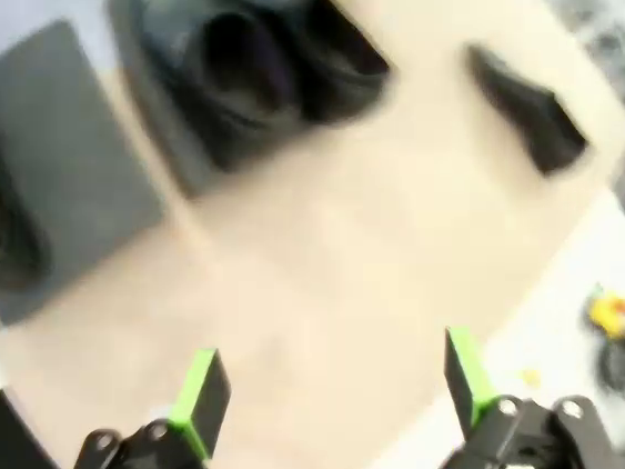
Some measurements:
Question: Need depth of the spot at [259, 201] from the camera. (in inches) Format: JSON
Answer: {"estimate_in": 17.9}

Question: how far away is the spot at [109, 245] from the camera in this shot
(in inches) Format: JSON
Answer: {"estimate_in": 13.5}

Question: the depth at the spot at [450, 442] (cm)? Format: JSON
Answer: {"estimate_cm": 58.1}

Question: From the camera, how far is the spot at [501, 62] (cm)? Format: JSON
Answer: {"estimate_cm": 55.8}

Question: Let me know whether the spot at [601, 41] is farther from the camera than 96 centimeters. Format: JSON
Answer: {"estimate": true}

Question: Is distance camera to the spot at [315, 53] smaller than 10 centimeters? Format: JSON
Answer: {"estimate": false}

